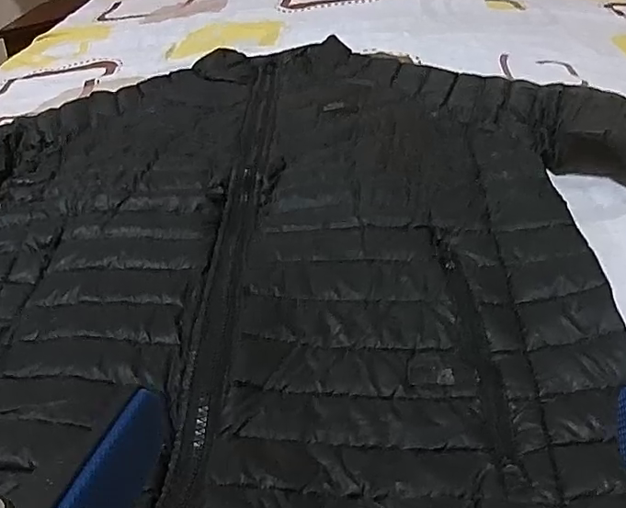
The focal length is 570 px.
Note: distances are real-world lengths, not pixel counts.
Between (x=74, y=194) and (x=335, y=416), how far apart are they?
313 millimetres

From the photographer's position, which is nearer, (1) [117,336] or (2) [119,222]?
(1) [117,336]

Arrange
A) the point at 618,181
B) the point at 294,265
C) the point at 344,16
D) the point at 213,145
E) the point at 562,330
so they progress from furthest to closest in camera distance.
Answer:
1. the point at 344,16
2. the point at 213,145
3. the point at 618,181
4. the point at 294,265
5. the point at 562,330

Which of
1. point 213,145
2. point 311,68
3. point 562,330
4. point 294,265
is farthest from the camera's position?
point 311,68

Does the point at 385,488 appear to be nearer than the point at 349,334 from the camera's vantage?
Yes

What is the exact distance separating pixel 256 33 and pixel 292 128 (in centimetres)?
41.4

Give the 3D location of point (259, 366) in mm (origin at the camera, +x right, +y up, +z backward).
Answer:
(-30, -62, -309)

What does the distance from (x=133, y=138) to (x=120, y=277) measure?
23.3 cm

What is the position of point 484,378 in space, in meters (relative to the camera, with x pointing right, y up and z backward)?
(0.096, -0.072, -0.307)

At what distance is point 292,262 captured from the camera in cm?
38.5

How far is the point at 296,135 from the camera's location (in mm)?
544

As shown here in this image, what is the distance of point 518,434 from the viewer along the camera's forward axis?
0.908 feet

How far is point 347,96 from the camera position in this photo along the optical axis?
2.009ft

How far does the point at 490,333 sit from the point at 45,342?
276 millimetres

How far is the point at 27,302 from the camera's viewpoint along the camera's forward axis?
0.363 metres

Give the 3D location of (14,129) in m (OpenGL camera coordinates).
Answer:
(-0.333, 0.131, -0.553)

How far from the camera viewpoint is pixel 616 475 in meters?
0.235

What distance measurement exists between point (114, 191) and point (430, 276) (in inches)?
10.74

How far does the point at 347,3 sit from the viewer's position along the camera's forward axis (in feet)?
3.297

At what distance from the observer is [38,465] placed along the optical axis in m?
0.237

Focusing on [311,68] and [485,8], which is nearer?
[311,68]

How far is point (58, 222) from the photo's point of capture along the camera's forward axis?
0.434m

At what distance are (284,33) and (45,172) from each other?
512mm
